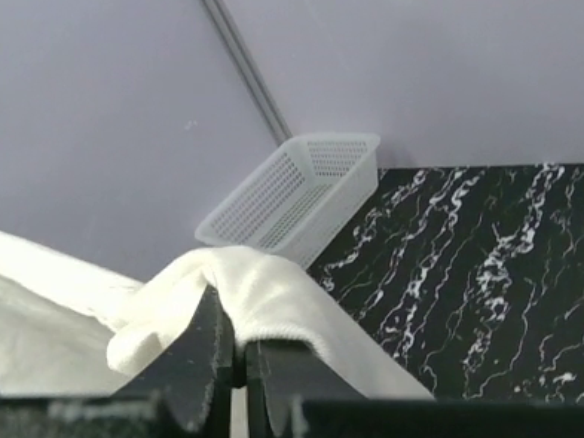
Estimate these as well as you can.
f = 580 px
What is the depth value of the basket seen at x=293, y=195 in inches? No need to be exact. Digits only.
51
Determine the distance from the basket seen at x=293, y=195 to the spot at x=177, y=74. I need it in inches. No need to be exact. Digits only.
14
What is the depth value of the spot at x=159, y=51 in inches? No need to be exact. Digits only.
42
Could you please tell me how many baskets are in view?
There is one basket in view.
What's the straight distance from the spot at x=159, y=51 over to the spot at x=116, y=230 in inches? No need to be exact. Digits only.
14
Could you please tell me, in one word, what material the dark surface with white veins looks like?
Marble
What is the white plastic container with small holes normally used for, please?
Holding or storing items
